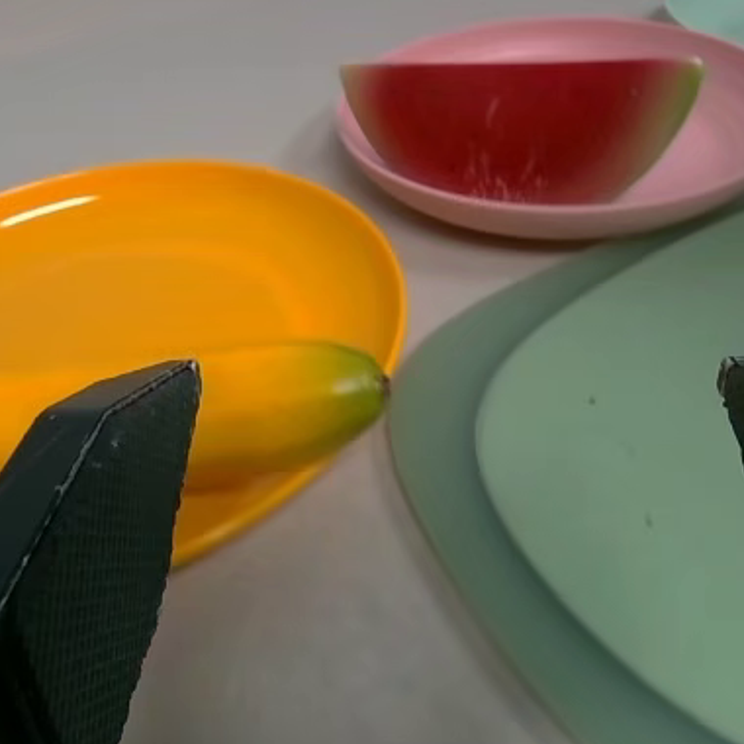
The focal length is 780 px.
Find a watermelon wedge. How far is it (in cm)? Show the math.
Pixel: (523, 130)
Opposite edges: (365, 134), (679, 130)
Size in the image = sqrt((679 - 365)**2 + (134 - 130)**2) = 314 px
Real size ~ 11.7 cm
Distance from the camera = focal length * real size / size in the image = 780 * 11.7 / 314 = 29.1 cm
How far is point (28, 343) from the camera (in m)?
0.251
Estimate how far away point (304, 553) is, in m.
0.189
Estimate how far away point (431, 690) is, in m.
0.163
